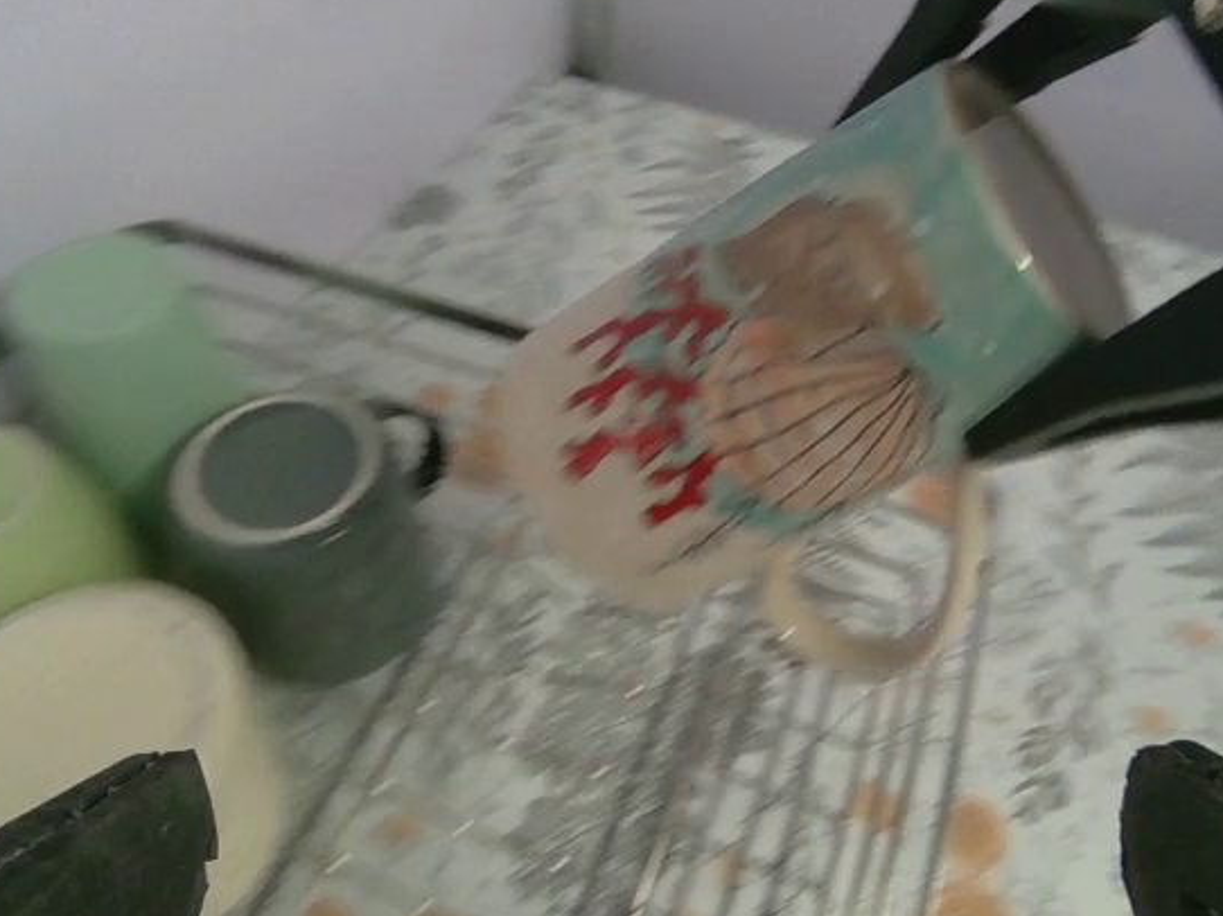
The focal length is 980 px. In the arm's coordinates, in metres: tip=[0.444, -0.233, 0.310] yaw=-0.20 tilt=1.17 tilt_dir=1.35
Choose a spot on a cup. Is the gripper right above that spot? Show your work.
Cup: pixel (772, 375)
Spot straight below the gripper: below the image
Error right in the image: about 0.028 m
Error up in the image: about 0.114 m
Image right, in the arm's axes = (cos(yaw), sin(yaw)) = (cos(-0.20), sin(-0.20)) = (0.980, -0.199)
Image up, in the arm's axes = (-sin(yaw), cos(yaw)) = (0.199, 0.980)
Move = error right * image right + error up * image up = 0.028 * (0.980, -0.199) + 0.114 * (0.199, 0.980) = (0.050, 0.106) m
Target = tip + move = (0.444, -0.233) + (0.050, 0.106) = (0.494, -0.127) m
Distance to move = sqrt(0.050^2 + 0.106^2) = 0.117 m
Lined up (within 0.02 m)? 0.117 >= 0.02, so no
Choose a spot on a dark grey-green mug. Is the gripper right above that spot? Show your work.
Dark grey-green mug: pixel (294, 531)
Spot straight below the gripper: below the image
Error right in the image: about -0.116 m
Error up in the image: about 0.164 m
Image right, in the arm's axes = (cos(yaw), sin(yaw)) = (cos(-0.20), sin(-0.20)) = (0.980, -0.199)
Image up, in the arm's axes = (-sin(yaw), cos(yaw)) = (0.199, 0.980)
Move = error right * image right + error up * image up = -0.116 * (0.980, -0.199) + 0.164 * (0.199, 0.980) = (-0.081, 0.184) m
Target = tip + move = (0.444, -0.233) + (-0.081, 0.184) = (0.363, -0.049) m
Distance to move = sqrt((-0.081)^2 + 0.184^2) = 0.201 m
Lined up (within 0.02 m)? 0.201 >= 0.02, so no
